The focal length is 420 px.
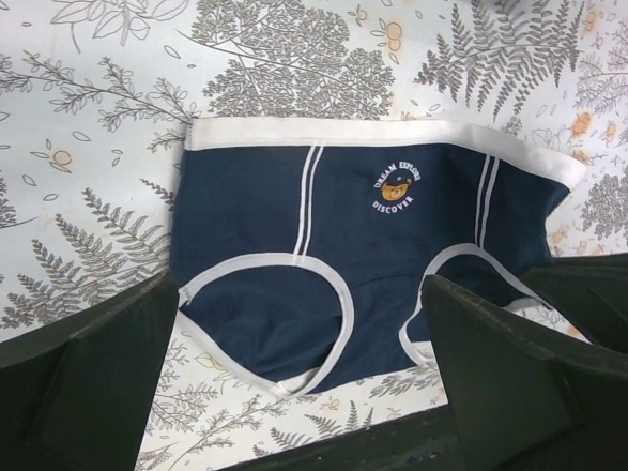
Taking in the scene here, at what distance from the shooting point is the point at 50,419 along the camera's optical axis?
7.5cm

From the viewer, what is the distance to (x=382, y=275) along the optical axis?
0.317 metres

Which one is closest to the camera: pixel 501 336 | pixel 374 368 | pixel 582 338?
pixel 501 336

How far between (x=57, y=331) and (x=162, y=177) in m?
0.151

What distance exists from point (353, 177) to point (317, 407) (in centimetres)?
19.4

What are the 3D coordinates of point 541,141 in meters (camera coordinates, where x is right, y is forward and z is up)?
(0.188, 0.349, 0.077)

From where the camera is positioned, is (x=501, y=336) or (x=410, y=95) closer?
(x=501, y=336)

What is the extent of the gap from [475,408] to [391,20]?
229mm

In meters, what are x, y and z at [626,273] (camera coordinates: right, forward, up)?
(0.172, 0.234, -0.021)

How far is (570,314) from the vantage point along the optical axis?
0.255m

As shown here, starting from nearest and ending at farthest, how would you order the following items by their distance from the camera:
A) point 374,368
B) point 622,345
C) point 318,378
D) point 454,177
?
point 622,345 → point 454,177 → point 318,378 → point 374,368

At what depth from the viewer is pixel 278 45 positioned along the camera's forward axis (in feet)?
0.757

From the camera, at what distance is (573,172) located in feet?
0.816

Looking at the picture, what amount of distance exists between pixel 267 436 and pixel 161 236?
193 millimetres

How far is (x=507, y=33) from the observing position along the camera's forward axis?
29.6 cm

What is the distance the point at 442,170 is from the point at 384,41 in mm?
100

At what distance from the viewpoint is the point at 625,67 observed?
36.1 centimetres

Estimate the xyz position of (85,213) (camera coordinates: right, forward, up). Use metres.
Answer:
(-0.121, 0.218, 0.012)

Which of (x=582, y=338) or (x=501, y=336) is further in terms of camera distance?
(x=582, y=338)

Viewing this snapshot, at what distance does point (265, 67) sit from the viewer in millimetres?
232

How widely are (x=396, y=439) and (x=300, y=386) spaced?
14.8cm

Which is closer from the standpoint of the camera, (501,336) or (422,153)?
(501,336)

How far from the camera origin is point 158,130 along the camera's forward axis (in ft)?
0.720
